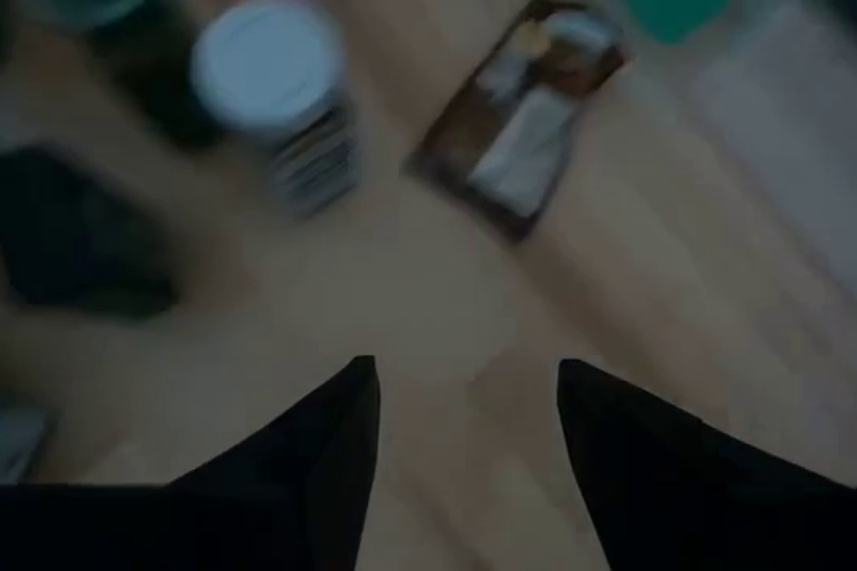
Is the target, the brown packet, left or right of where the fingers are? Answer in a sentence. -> In the photo, the brown packet is found to the right of the gripper.
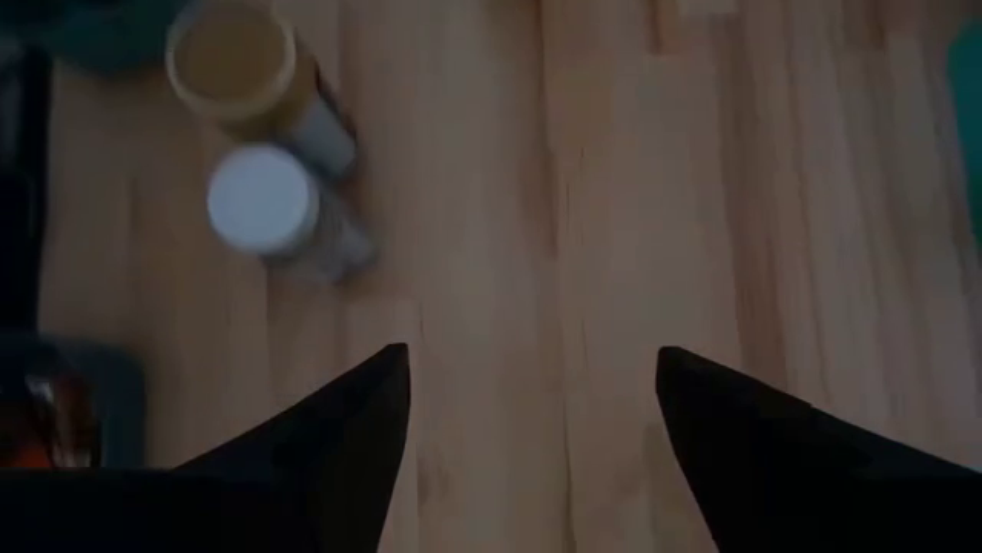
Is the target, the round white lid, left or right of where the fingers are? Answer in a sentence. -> In the photo, the round white lid is found to the left of the gripper.
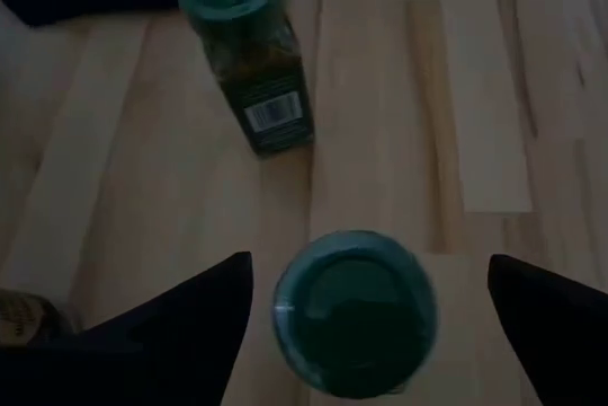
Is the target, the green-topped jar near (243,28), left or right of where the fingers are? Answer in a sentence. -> In the photo, the green-topped jar near (243,28) is found to the left of the gripper.
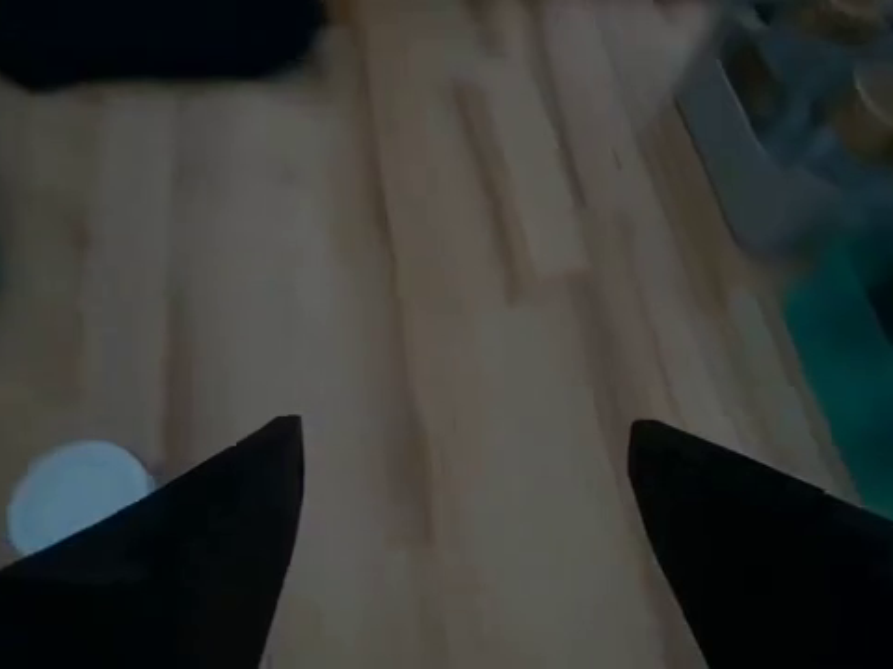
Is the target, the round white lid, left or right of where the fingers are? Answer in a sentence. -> In the photo, the round white lid is found to the left of the gripper.
